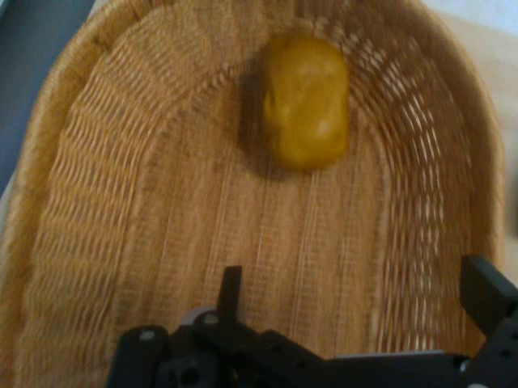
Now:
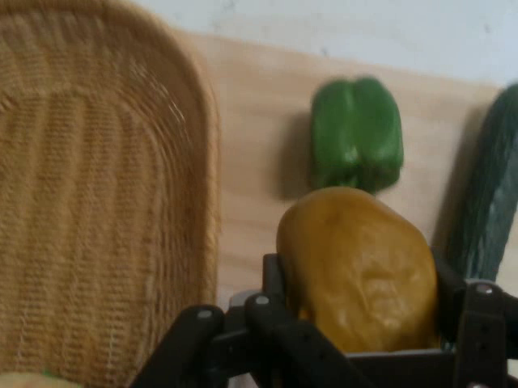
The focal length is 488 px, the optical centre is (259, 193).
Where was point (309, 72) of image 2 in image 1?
out of view
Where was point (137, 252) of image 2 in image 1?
[362, 276]
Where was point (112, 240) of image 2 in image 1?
[335, 258]
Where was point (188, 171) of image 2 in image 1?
[424, 194]
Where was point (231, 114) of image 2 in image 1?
hidden
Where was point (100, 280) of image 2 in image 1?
[323, 300]
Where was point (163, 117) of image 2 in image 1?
[394, 123]
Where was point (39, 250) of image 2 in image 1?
[261, 259]
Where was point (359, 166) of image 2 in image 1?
out of view
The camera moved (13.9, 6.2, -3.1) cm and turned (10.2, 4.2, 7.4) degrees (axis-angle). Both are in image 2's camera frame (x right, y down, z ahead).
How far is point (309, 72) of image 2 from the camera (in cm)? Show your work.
In image 1: out of view, so can't triangulate
Estimated depth ≈ 40.5 cm
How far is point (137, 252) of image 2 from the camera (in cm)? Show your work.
In image 1: (362, 276)
Lens distortion: small
Corrected for the turn = (362, 276) rotated by (-10.2, -4.2, -7.4) degrees = (345, 355)
Disparity in x = 345 - 137 = 208 px
Pixels from centre = 345 - 259 = 86 px
Depth = (focal length · move right - pixels from centre · move ahead) / disparity = (488 · 13.9 - 86 · (-3.1)) / 208 = (6783.2 - (-266.6)) / 208 = 7049.8 / 208 = 33.9 cm
